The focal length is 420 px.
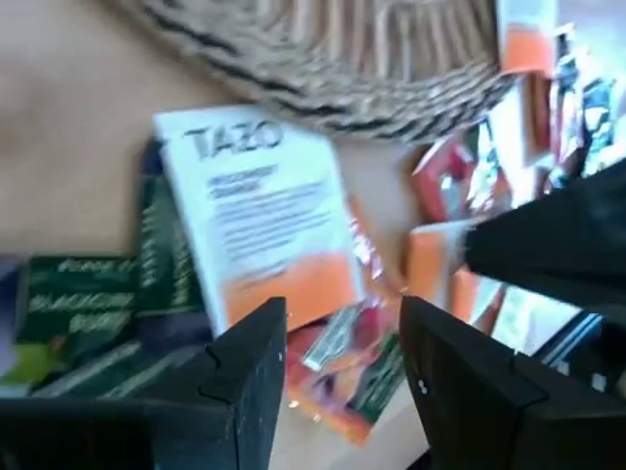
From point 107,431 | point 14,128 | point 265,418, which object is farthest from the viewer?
point 14,128

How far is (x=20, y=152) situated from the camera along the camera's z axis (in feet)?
0.348

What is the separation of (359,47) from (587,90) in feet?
0.900

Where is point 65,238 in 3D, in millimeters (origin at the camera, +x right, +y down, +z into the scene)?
(-70, 1, 116)

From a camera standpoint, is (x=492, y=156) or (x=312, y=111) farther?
(x=492, y=156)

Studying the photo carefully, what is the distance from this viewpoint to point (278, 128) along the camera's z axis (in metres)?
0.155

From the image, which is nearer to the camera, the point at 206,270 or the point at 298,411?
the point at 206,270

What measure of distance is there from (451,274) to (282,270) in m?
0.123

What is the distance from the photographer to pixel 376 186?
20.1 cm

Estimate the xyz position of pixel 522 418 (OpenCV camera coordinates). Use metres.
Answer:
(0.027, 0.024, 0.056)

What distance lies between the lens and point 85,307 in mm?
121

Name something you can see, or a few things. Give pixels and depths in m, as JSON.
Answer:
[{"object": "woven basket", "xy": [327, 64], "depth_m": 0.167}, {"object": "white-and-orange Tazo sachet", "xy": [264, 229], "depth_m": 0.151}, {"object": "dark green sachet", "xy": [80, 300], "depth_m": 0.120}]

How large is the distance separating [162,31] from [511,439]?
0.423 feet

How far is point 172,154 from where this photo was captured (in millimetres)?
132

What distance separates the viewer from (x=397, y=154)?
0.674 feet

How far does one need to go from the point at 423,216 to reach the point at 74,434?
0.210m

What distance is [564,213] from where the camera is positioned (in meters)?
0.135

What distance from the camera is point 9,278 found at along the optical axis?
4.26 inches
